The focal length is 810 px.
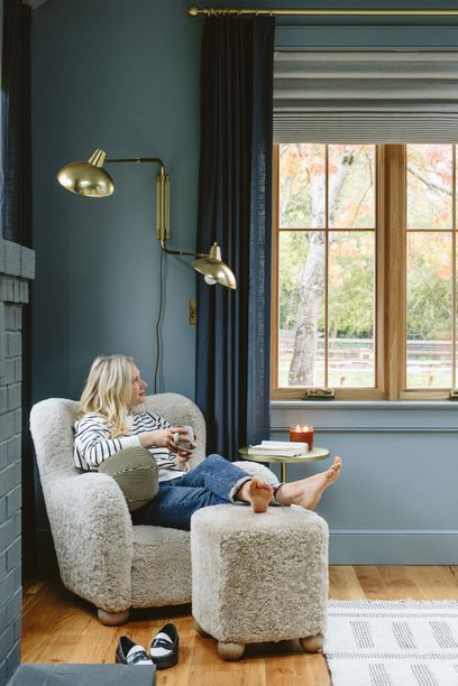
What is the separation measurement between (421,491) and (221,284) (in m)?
1.40

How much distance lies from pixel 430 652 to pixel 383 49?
2645 millimetres

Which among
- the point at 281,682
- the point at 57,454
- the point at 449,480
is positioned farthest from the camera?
the point at 449,480

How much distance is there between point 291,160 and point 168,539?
196 cm

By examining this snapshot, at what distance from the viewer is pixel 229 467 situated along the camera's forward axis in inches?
120

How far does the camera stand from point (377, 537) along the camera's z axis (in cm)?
382

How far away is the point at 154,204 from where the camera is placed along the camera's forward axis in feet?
12.6

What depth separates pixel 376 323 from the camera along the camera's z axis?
396 cm

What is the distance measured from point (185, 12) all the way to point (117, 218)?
3.35 ft

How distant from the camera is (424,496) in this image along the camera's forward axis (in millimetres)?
3841

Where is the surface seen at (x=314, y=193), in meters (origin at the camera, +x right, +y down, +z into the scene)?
(0.42, -0.74, 3.96)

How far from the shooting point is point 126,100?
3.83 m

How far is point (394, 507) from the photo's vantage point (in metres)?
3.84

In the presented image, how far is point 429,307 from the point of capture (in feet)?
13.0

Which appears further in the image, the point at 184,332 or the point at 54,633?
the point at 184,332

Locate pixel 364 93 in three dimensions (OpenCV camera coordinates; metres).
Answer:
(0.64, -1.18, 3.80)

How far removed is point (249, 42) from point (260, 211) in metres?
0.79

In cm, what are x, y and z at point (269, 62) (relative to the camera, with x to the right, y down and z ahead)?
(19, -129, 370)

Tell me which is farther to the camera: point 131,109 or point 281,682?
point 131,109

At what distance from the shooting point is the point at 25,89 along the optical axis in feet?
11.6

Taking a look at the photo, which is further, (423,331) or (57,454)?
(423,331)

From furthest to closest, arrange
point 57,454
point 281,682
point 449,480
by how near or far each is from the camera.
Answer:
1. point 449,480
2. point 57,454
3. point 281,682

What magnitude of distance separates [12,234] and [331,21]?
180cm
